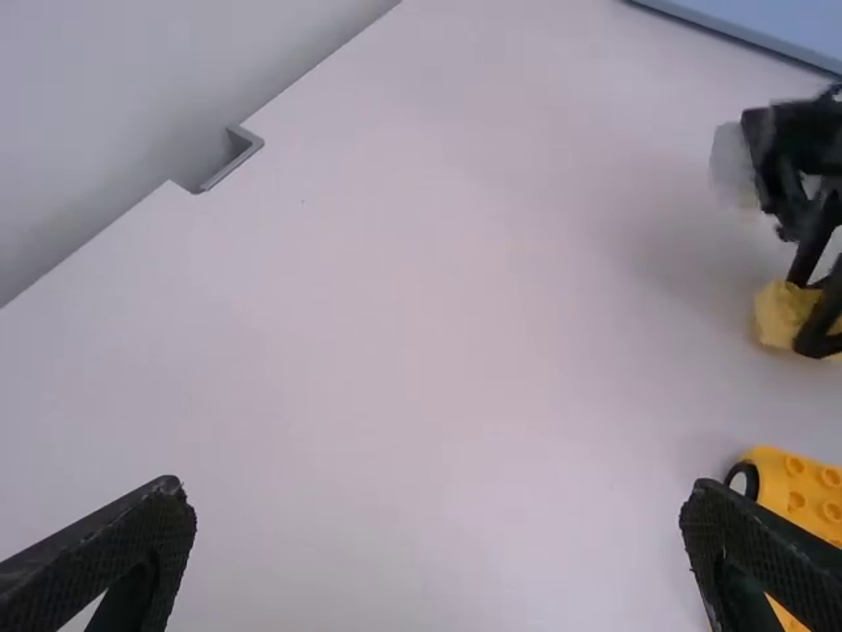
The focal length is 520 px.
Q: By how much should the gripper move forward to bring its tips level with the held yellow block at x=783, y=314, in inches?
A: 7.2in.
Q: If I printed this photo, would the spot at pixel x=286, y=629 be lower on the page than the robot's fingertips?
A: Yes.
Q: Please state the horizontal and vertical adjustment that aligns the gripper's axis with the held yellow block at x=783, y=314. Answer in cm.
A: Right 19.3cm; down 4.7cm.
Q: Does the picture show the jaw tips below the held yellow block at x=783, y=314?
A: Yes.
